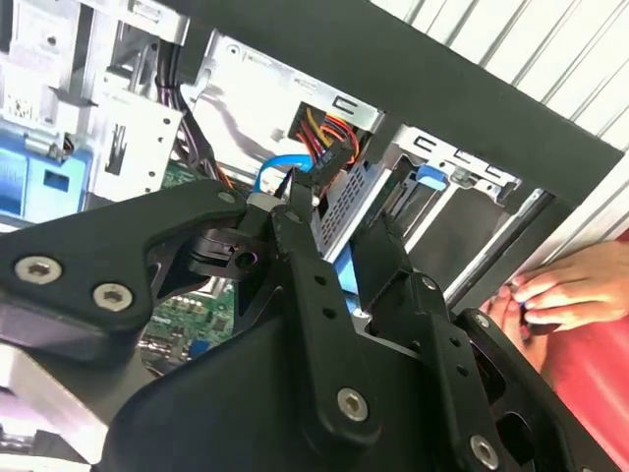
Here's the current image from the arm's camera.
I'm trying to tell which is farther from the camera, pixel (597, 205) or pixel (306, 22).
Pixel (597, 205)

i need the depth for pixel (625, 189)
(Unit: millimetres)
438 mm

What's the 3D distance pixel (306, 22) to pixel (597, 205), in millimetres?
445 mm

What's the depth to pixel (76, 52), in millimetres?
166 mm

